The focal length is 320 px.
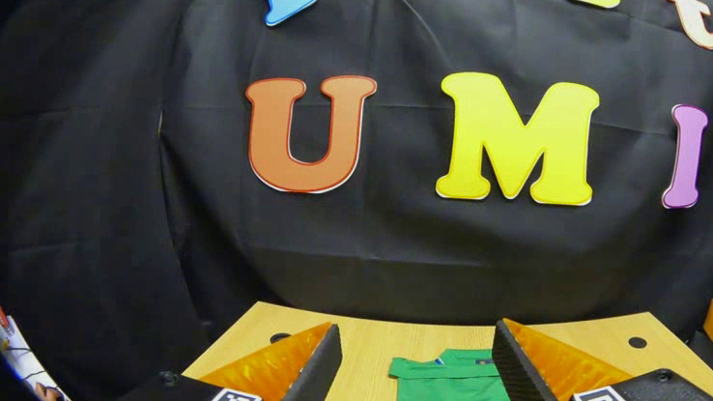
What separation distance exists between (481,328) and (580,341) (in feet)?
0.625

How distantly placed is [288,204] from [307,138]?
0.121 m

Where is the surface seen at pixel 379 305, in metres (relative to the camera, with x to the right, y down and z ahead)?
(0.034, 0.210, 0.515)

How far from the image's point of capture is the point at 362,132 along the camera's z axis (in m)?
0.432

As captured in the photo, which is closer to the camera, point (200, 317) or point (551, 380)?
point (551, 380)

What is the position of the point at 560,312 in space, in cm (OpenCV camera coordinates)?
(35.5, 23.4, 43.1)

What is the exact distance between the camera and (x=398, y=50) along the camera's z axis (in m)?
0.389

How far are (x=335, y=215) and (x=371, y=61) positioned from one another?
267 millimetres

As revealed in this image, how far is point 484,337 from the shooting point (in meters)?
0.463

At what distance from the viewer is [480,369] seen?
394mm

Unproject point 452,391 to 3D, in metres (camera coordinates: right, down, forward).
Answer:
(0.127, 0.330, 0.367)

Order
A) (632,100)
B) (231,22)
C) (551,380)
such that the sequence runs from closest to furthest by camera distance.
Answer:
(551,380) → (632,100) → (231,22)

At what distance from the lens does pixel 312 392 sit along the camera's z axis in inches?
3.93

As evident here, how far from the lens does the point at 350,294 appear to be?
521 mm

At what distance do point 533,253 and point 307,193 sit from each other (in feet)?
1.213

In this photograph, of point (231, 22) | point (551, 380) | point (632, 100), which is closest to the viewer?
point (551, 380)

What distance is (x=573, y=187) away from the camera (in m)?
0.377

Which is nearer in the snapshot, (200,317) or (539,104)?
(539,104)

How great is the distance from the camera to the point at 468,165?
1.365 feet

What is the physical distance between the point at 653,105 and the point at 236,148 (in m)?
0.681

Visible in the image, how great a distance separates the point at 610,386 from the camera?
0.166ft

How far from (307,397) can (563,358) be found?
3.99 inches

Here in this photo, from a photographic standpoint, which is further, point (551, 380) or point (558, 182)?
point (558, 182)
